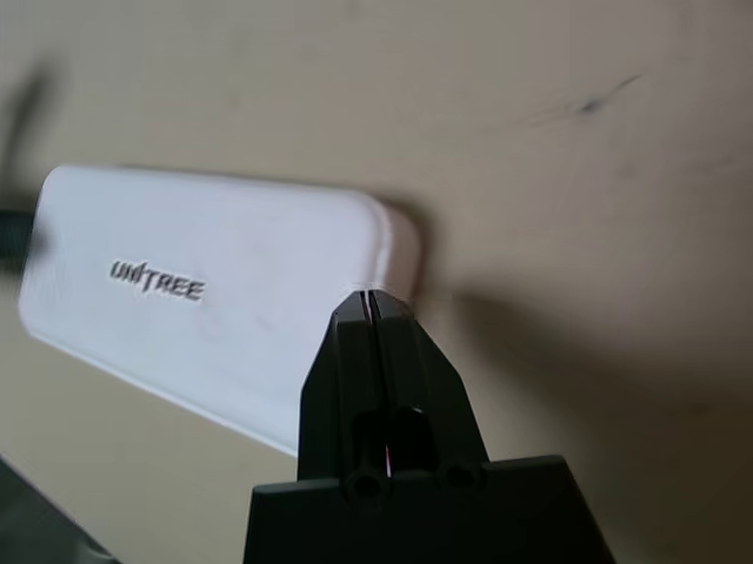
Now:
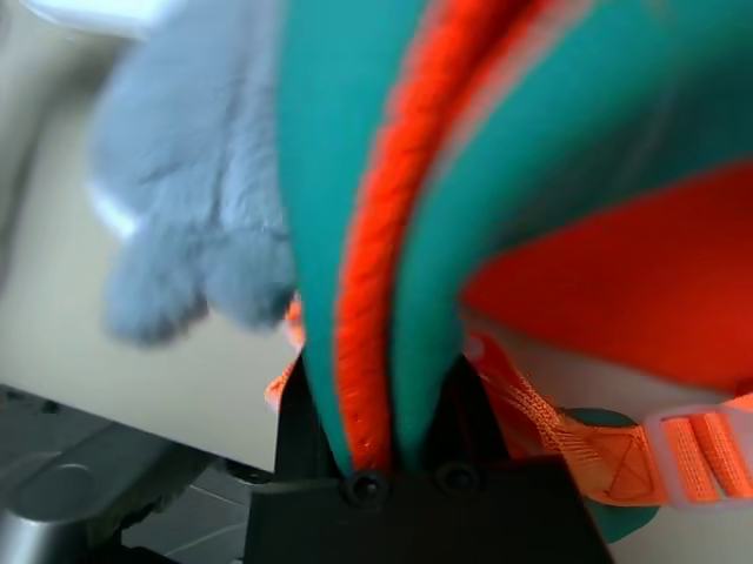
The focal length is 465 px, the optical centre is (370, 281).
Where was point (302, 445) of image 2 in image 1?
on the gripper
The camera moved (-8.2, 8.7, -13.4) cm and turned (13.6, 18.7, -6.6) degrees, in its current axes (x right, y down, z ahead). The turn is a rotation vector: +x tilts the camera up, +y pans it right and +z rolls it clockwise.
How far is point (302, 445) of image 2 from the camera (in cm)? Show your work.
Match in image 1: it moves with the camera, so can't triangulate
Depth by eye ~ 8.3 cm
